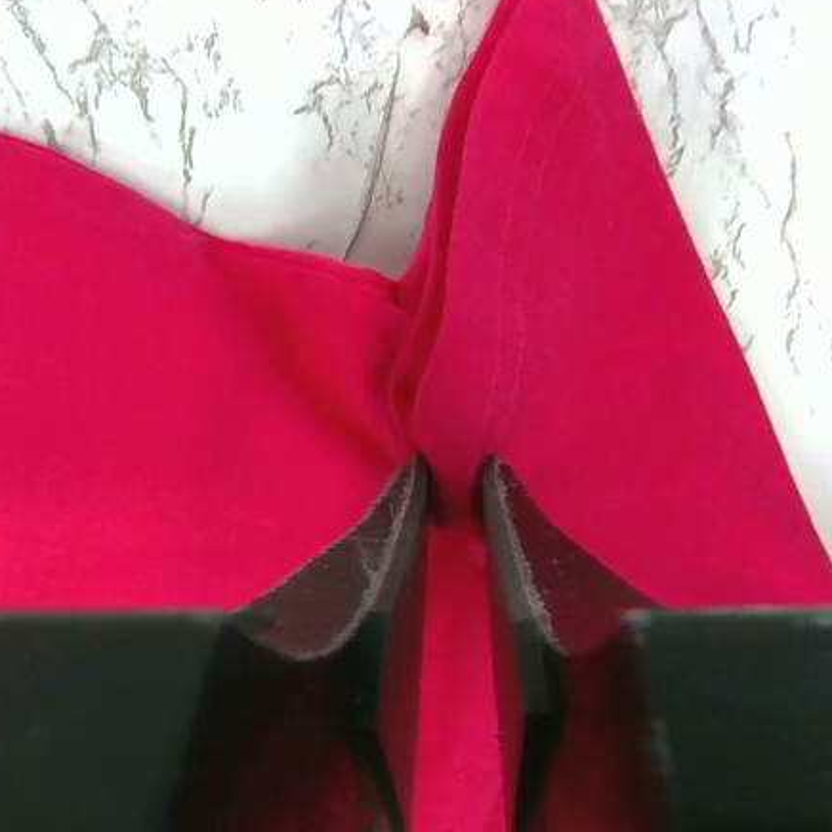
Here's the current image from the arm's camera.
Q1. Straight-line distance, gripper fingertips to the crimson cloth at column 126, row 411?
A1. Around 8.1 cm

